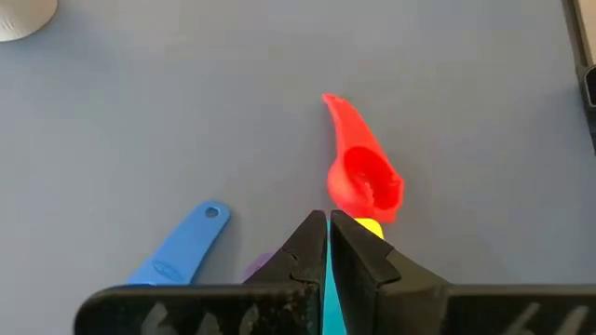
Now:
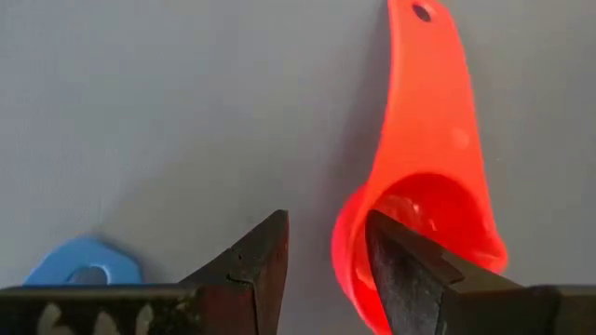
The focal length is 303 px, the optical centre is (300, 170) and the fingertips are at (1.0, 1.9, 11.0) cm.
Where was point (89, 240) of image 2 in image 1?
[210, 202]
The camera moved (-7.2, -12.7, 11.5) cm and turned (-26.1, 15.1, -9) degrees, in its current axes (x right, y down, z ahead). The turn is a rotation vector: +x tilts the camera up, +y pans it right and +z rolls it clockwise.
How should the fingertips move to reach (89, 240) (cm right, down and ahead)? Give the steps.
Same point in image 1: (210, 202)
Lens distortion: small
Corrected for the turn = (210, 202) rotated by (26.1, -15.1, 9) degrees = (108, 28)
Parallax in y = 28 - 240 = -212 px
Pixels from centre = 28 - 170 = -142 px
Depth = (focal length * move down - pixels from centre * move ahead) / parallax = (303 * (-12.7) - (-142) * 11.5) / (-212) = (-3848.1 - (-1633)) / (-212) = -2215.1 / (-212) = 10.4 cm
Right of the camera = (x - centre x) * depth / focal length = (89 - 300) * 10.4 / 303 = -7.2 cm
Down from the camera = (y - centre y) * depth / focal length = (240 - 170) * 10.4 / 303 = 2.4 cm
Offset = (right, down, depth) - fingertips = (-7.2, 2.4, 10.4) - (1.0, 1.9, 11.0) = (-8.2, 0.5, -0.6) cm
Between the fingers? no
